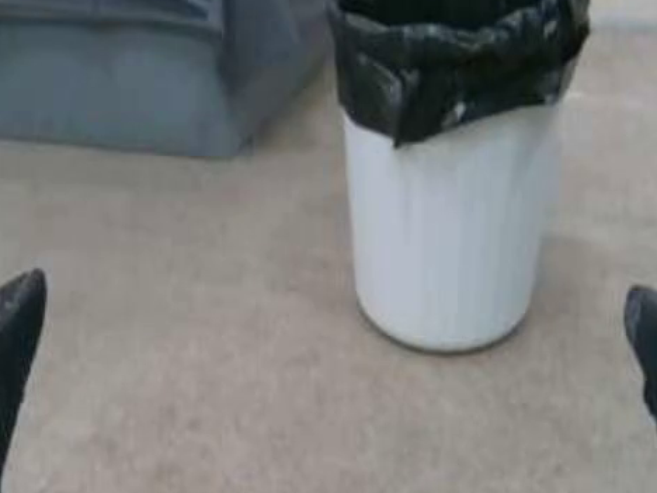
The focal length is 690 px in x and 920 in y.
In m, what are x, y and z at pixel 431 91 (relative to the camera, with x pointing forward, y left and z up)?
(0.611, -0.087, 0.098)

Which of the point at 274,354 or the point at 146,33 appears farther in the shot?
the point at 146,33

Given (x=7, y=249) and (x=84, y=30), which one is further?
(x=84, y=30)

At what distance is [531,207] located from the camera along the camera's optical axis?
0.69m

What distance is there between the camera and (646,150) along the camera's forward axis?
3.583 ft

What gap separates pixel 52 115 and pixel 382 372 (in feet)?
2.54

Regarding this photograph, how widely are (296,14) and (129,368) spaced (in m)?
0.61

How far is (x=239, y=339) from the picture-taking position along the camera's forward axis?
0.75m

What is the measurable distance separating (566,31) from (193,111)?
64.3cm

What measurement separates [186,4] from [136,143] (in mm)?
225

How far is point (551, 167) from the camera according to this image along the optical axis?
0.69 metres

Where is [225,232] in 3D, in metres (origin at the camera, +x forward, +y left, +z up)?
(0.936, 0.141, 0.013)

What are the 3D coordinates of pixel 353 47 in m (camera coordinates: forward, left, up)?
(0.656, -0.022, 0.137)

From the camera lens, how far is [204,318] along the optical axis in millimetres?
783

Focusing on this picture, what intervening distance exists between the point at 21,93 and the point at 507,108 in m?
0.91

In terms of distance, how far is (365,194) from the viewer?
70.6cm

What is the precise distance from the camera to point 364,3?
76.7 centimetres

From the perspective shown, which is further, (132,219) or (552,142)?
(132,219)

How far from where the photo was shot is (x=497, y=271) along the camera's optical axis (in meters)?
0.69

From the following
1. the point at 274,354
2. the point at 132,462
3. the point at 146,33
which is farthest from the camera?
the point at 146,33

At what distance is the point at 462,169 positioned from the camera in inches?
25.33

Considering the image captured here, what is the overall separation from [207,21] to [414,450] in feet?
1.97

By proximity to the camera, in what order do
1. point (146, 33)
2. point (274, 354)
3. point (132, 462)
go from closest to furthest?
point (132, 462), point (274, 354), point (146, 33)
